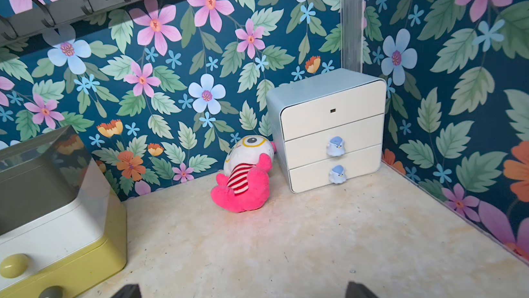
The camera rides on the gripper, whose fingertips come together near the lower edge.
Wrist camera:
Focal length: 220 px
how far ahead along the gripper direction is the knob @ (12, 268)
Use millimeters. 137
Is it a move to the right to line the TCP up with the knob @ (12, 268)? no
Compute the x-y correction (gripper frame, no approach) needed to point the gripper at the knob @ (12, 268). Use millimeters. left by 297, down by 144
